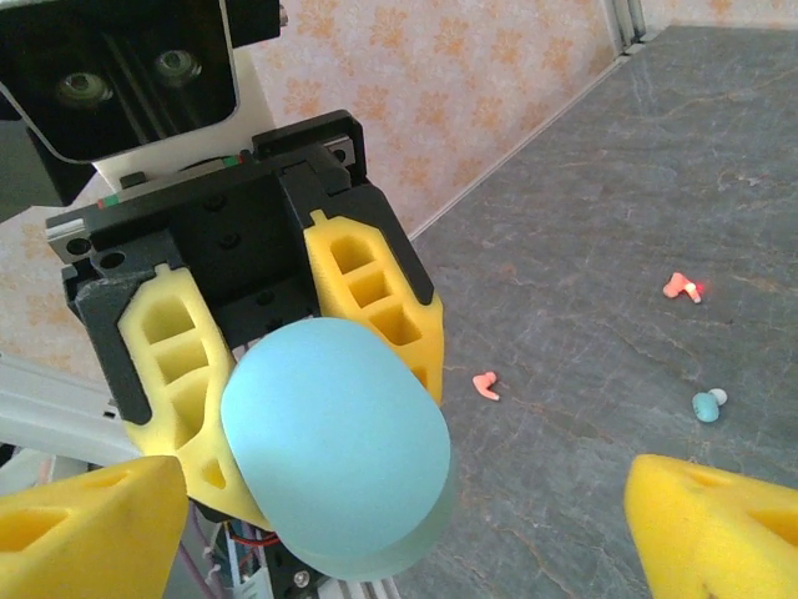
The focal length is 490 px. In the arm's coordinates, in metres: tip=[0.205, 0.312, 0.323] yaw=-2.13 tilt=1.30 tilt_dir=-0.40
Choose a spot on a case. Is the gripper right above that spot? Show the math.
Case: pixel (337, 443)
Spot straight below the gripper: (406, 478)
Gap right in the image ~ -0.009 m
Gap up in the image ~ 0.005 m
Image right, in the arm's axes = (cos(yaw), sin(yaw)) = (cos(-2.13), sin(-2.13)) = (-0.531, -0.848)
Image up, in the arm's axes = (-sin(yaw), cos(yaw)) = (0.848, -0.531)
Move = gap right * image right + gap up * image up = -0.009 * (-0.531, -0.848) + 0.005 * (0.848, -0.531) = (0.009, 0.005) m
Goal = tip + move = (0.205, 0.312) + (0.009, 0.005) = (0.214, 0.317) m
Length of the move = sqrt(0.009**2 + 0.005**2) = 0.010 m
Lined up (within 0.02 m)? 0.010 < 0.02, so yes
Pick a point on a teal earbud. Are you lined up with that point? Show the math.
Teal earbud: pixel (708, 404)
Spot straight below the gripper: (406, 478)
Gap right in the image ~ 0.087 m
Gap up in the image ~ 0.155 m
Image right, in the arm's axes = (cos(yaw), sin(yaw)) = (cos(-2.13), sin(-2.13)) = (-0.531, -0.848)
Image up, in the arm's axes = (-sin(yaw), cos(yaw)) = (0.848, -0.531)
Move = gap right * image right + gap up * image up = 0.087 * (-0.531, -0.848) + 0.155 * (0.848, -0.531) = (0.085, -0.156) m
Goal = tip + move = (0.205, 0.312) + (0.085, -0.156) = (0.290, 0.156) m
Length of the move = sqrt(0.085**2 + (-0.156)**2) = 0.178 m
Lined up (within 0.02 m)? 0.178 >= 0.02, so no
